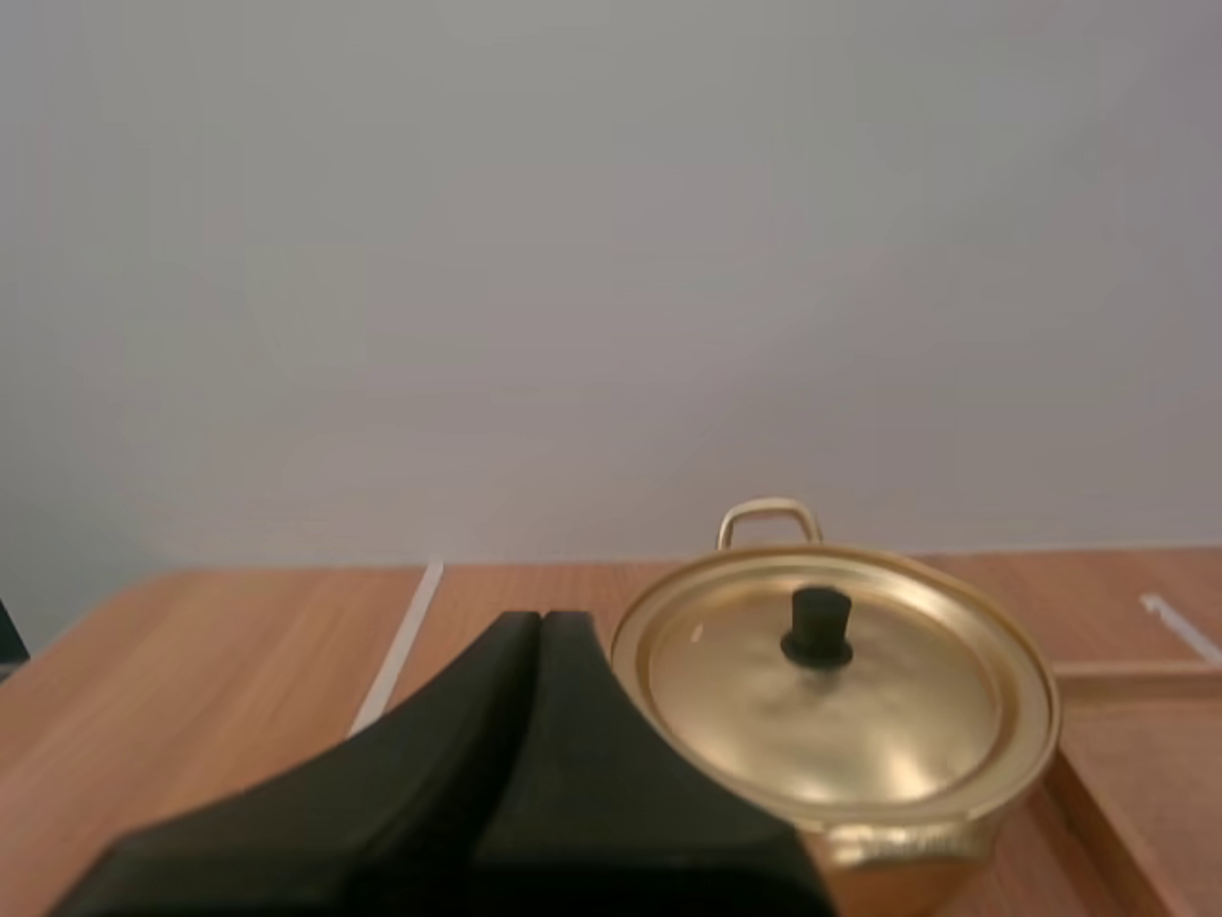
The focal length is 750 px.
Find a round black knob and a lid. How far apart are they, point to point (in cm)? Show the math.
Round black knob: pixel (816, 644), depth ≈ 28.2 cm
Lid: pixel (837, 682), depth ≈ 27.4 cm
Difference across the image ≈ 1.4 cm
Depth difference = 28.2 − 27.4 = 0.8 cm
Straight-line distance = √(difference across the image² + depth difference²) = √(1.4² + 0.8²) = 1.6 cm
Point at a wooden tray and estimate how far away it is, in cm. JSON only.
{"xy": [1135, 782], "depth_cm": 30.9}
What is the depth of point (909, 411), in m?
0.461
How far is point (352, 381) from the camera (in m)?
0.461
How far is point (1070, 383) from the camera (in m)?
0.450
